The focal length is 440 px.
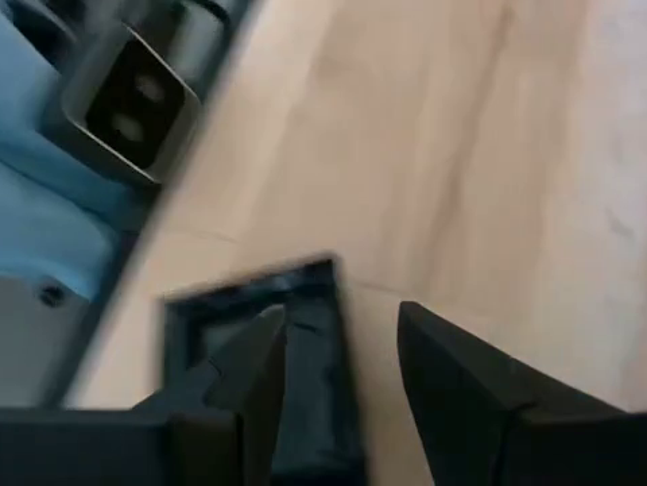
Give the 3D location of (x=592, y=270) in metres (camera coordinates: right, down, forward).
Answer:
(0.069, 0.007, 0.116)

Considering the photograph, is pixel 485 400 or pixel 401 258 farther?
pixel 401 258

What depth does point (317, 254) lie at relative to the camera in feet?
0.473

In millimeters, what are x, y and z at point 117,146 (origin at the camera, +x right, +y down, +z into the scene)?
(-77, -36, 157)

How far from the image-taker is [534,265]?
12.1cm

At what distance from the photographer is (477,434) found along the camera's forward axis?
69 millimetres

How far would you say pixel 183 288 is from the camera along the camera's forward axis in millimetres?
157

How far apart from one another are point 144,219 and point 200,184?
28 mm

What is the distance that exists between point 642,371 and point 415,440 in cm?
5.5

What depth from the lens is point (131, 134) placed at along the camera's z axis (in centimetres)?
16.0

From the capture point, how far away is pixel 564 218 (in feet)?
0.404

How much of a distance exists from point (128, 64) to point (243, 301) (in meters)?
0.097

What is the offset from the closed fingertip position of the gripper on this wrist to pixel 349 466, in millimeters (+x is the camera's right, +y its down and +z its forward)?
(3, 40, 5)

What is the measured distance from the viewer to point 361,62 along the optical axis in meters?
0.172

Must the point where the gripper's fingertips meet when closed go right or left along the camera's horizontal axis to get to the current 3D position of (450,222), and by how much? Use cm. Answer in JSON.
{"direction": "right", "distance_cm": 3.5}

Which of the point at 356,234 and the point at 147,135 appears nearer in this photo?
the point at 356,234

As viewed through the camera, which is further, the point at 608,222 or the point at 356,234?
the point at 356,234

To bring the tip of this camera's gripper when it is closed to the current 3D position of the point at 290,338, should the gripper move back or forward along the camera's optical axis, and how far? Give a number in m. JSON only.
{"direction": "forward", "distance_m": 0.025}

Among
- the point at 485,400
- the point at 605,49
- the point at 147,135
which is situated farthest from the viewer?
the point at 147,135

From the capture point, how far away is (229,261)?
0.510 ft

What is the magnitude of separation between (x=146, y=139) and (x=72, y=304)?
0.243 ft

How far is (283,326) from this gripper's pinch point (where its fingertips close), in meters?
0.019

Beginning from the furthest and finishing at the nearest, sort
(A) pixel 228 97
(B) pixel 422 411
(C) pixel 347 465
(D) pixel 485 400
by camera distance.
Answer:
(A) pixel 228 97
(C) pixel 347 465
(B) pixel 422 411
(D) pixel 485 400

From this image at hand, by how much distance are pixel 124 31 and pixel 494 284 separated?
14.9 centimetres

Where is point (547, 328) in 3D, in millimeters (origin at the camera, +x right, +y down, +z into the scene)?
(57, 22, 114)

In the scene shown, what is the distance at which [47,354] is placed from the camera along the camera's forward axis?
0.165 m
